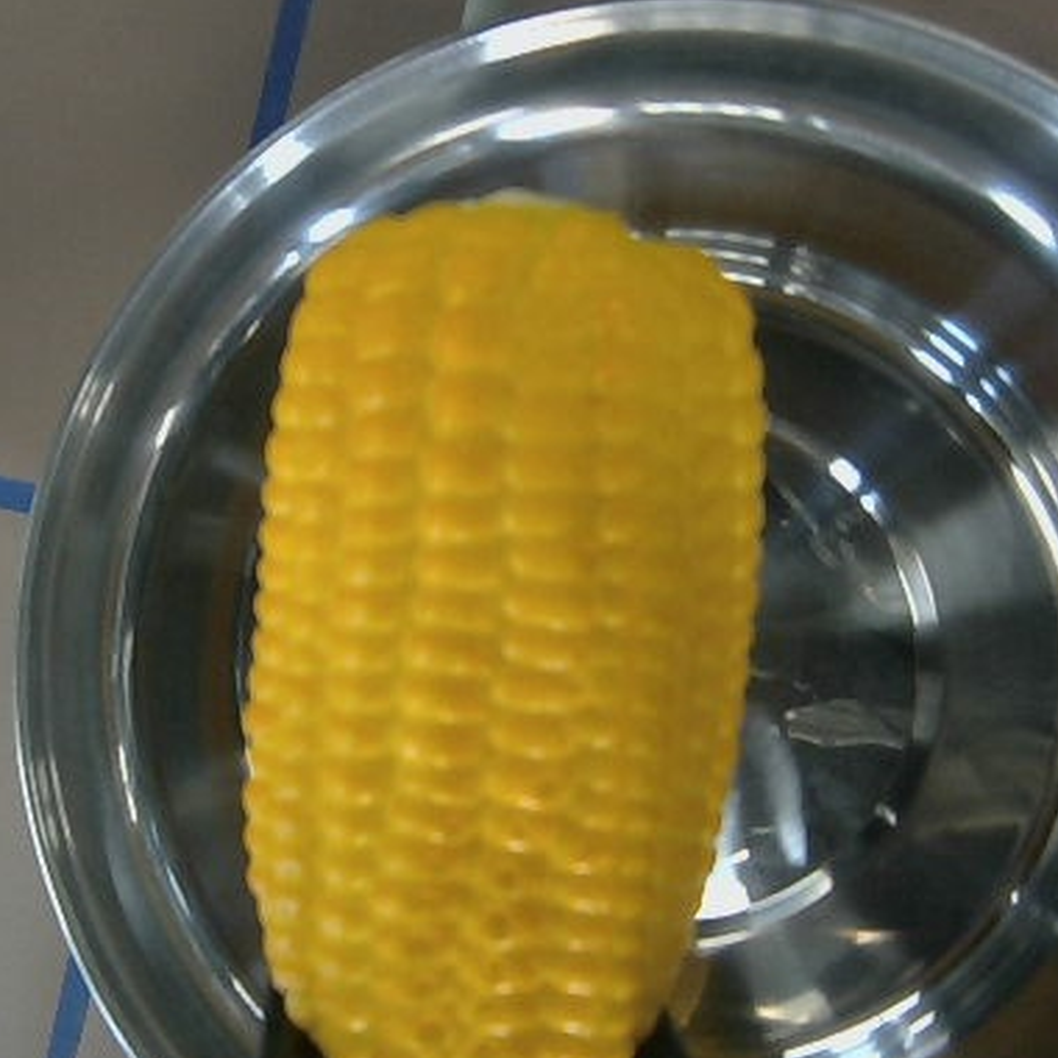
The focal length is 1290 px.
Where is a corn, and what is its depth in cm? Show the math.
Position in the image: (508, 538)
Endpoints: (250, 700), (735, 740)
Span in the image = √((735 - 250)² + (740 - 700)²) = 487 px
Actual span ≈ 4.8 cm
Distance from the camera = focal length × actual span / span in the image = 1290 × 4.8 / 487 = 12.7 cm
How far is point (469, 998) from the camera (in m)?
0.121
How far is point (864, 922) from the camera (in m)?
0.295
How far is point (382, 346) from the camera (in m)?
0.121
